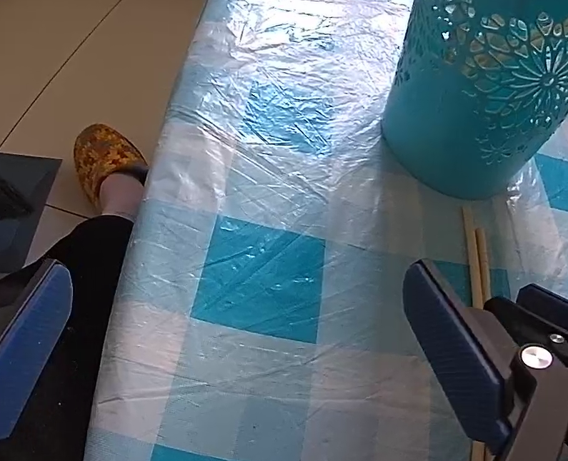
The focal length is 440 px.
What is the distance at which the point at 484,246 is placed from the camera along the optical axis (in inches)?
9.20

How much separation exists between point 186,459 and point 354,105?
23.2 centimetres

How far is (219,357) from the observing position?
0.17 metres

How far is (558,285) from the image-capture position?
231 mm

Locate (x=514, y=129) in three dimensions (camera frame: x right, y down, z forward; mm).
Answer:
(120, -46, 201)

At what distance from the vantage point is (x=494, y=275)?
227 millimetres

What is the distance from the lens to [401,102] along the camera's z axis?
0.24 m

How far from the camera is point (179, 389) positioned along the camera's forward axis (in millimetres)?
162

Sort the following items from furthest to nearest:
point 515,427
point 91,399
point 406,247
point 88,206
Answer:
point 88,206 → point 406,247 → point 91,399 → point 515,427

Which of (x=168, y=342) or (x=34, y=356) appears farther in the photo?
(x=168, y=342)

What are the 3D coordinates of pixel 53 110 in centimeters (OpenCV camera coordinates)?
(-46.0, -22.6, 76.6)

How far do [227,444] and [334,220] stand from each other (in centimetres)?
12.3

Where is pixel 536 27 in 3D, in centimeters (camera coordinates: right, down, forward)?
(11.2, -8.0, 15.2)

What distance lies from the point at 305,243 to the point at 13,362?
15.6cm

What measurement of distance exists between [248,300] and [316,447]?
0.233 ft

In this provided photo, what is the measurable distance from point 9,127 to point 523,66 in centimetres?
85.9

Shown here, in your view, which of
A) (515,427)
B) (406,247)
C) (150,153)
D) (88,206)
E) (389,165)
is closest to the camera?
(515,427)

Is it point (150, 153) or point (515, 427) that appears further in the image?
point (150, 153)

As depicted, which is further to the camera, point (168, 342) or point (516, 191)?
point (516, 191)

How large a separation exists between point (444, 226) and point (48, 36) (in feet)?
3.39

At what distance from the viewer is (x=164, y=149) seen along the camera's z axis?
8.98 inches

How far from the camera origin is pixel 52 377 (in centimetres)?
16.9

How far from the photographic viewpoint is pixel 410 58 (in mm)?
222
